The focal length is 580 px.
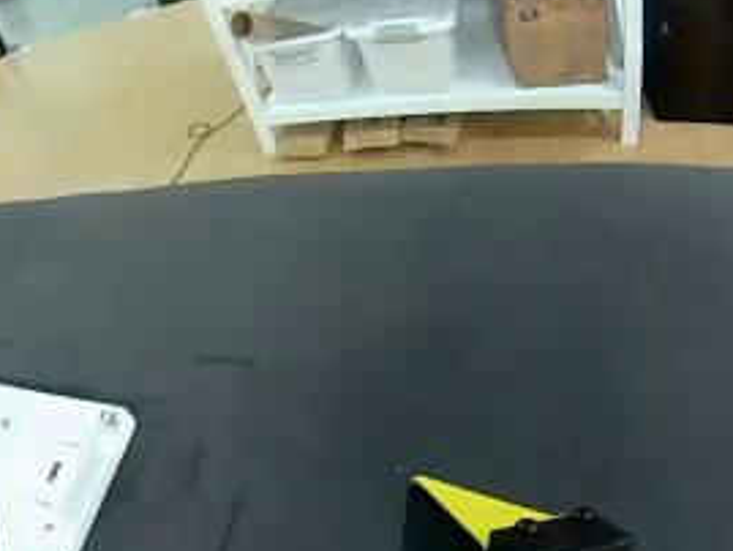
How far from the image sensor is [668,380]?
0.284 meters

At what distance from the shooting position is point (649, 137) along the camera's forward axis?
56.62 inches

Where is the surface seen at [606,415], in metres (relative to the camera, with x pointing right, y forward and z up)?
(0.129, 0.279, -0.070)

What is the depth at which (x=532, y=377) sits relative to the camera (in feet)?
1.000

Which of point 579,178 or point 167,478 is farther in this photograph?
point 579,178

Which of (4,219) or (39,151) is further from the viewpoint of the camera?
(39,151)

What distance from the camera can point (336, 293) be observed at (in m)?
0.372

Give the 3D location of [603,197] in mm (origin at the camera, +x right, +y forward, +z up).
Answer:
(172, 386, 54)

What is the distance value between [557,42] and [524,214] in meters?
1.168

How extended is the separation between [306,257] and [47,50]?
135.46 inches

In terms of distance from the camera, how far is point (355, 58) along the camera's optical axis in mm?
1546

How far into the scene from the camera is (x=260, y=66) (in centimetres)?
160.8

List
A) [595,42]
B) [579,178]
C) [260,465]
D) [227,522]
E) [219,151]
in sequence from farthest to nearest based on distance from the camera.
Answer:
[219,151] > [595,42] > [579,178] > [260,465] > [227,522]

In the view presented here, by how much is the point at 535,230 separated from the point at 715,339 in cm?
14.1

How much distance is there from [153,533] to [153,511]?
0.043 ft

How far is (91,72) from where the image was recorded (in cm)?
248.6

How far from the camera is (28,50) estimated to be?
120.92 inches

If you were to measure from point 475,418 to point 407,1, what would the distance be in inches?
55.15

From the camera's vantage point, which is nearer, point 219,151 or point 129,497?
point 129,497

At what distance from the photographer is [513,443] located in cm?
28.1

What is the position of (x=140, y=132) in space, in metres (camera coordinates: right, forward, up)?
(-0.801, 1.935, 0.530)

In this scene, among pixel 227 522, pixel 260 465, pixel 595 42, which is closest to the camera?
pixel 227 522

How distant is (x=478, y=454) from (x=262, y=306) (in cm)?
17.3
